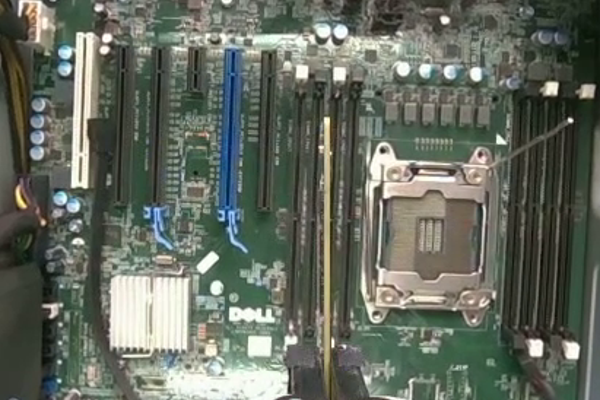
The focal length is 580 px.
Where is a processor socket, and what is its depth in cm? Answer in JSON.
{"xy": [428, 227], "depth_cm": 33.0}
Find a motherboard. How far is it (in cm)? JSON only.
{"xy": [311, 117], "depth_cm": 32.9}
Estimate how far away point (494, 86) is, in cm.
33.0
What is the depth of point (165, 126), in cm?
33.0
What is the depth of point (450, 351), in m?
0.335
